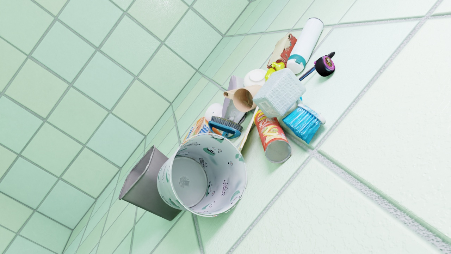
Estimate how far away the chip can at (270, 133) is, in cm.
92.1
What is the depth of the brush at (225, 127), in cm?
122.2
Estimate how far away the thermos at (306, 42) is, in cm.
113.6
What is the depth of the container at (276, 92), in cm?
90.5
